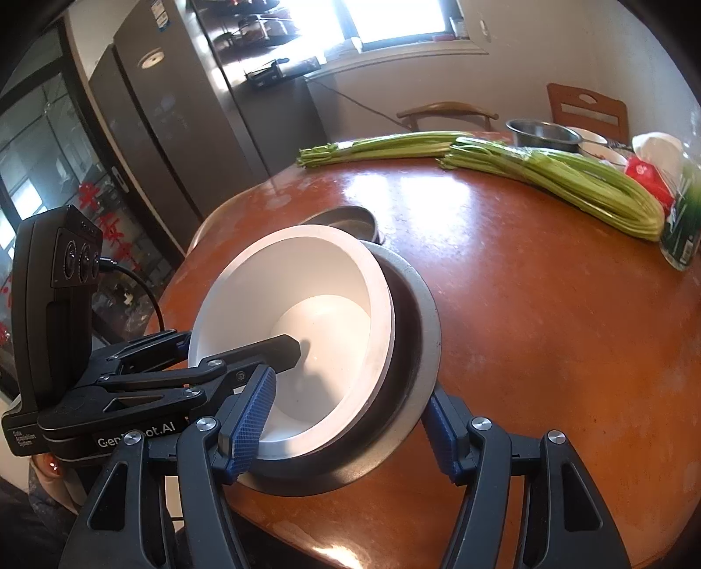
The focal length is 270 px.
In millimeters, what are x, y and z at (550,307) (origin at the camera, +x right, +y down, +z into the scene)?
(191, 8, 198)

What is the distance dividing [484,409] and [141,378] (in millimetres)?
212

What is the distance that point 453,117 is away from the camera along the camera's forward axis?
1.01m

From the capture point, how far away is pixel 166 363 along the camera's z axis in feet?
0.48

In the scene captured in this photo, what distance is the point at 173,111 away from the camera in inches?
27.77

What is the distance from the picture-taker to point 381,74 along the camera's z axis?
96.0 cm

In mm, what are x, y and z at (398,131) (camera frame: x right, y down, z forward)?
(273, -864, 1184)

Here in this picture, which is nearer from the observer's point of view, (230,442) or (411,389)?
(230,442)

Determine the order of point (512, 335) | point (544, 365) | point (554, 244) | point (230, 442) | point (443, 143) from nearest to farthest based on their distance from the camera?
point (230, 442)
point (544, 365)
point (512, 335)
point (554, 244)
point (443, 143)

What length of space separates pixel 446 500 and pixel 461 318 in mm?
153

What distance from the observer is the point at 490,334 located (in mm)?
206

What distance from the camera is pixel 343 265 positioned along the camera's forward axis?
12.5 cm

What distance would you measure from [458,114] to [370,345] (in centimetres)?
133.9

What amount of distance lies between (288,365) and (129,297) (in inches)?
60.78

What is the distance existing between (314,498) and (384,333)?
15.5 centimetres

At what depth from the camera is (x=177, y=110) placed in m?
0.70

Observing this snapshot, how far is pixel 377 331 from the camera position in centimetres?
9.3

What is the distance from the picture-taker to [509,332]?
200 mm

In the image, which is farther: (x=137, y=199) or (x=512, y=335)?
(x=137, y=199)

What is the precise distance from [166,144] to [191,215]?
0.42 meters

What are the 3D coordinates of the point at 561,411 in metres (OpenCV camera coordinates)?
(0.161, 0.085, 0.141)

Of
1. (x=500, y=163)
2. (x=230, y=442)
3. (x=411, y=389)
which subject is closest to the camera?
(x=230, y=442)
